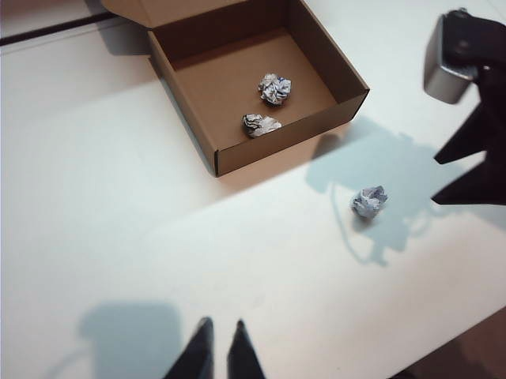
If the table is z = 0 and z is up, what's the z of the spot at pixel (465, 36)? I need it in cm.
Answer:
24.1
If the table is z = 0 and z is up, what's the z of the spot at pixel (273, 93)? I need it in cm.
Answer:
2.0
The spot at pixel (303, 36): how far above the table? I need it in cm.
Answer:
2.4
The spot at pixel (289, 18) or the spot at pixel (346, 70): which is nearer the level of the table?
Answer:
spot at pixel (289, 18)
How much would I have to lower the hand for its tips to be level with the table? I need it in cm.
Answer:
29.8
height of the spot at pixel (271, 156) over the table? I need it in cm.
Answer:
0.0
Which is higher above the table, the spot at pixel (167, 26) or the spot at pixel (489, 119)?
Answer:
spot at pixel (489, 119)
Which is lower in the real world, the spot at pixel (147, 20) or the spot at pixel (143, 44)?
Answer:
spot at pixel (143, 44)
